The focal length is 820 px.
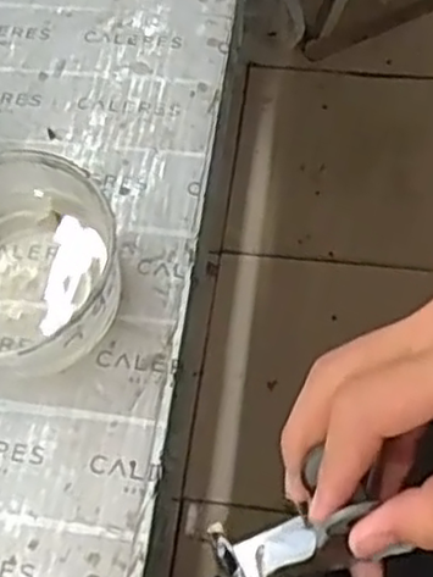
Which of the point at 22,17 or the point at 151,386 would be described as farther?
the point at 22,17

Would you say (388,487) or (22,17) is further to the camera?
(22,17)

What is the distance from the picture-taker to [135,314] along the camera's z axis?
1.586 feet

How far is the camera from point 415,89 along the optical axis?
1552 mm

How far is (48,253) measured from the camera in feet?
1.62

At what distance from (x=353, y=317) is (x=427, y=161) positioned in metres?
0.35

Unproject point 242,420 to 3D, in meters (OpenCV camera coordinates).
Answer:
(0.042, 0.206, 1.347)

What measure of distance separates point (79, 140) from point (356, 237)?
95.9cm

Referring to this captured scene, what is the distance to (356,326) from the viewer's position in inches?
53.60

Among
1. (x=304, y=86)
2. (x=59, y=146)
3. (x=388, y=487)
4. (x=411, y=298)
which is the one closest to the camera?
(x=388, y=487)

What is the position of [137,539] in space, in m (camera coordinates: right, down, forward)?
(-0.040, 0.125, 0.440)

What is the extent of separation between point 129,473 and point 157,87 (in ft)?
0.82

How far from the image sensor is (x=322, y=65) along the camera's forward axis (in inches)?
62.15

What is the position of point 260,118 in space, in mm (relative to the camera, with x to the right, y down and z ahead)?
(83, -321, 1519)

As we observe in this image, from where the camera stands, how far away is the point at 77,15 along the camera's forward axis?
57.6cm

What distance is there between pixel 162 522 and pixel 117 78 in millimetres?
877

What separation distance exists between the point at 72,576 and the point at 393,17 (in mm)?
1446

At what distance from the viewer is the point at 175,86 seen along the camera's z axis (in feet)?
1.78

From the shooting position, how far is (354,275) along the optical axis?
4.598 ft

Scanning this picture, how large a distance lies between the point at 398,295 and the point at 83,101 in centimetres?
93.9

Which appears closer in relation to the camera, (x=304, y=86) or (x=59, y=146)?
(x=59, y=146)

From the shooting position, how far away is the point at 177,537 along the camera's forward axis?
128.3 cm

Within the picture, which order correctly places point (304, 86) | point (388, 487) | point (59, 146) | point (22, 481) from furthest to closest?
point (304, 86) > point (59, 146) > point (22, 481) > point (388, 487)
